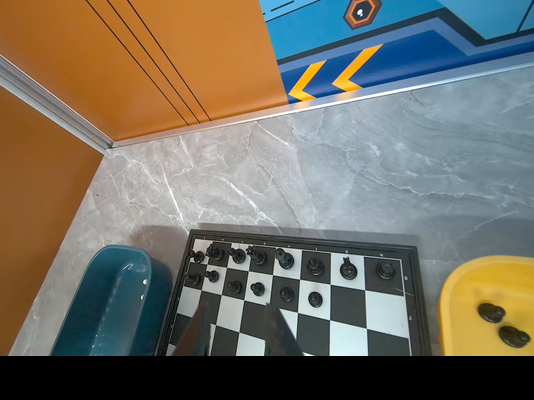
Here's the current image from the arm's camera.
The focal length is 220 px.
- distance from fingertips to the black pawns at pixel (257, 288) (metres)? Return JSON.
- {"estimate_m": 0.199}
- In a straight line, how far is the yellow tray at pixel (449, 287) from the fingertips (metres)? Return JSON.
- {"estimate_m": 0.200}
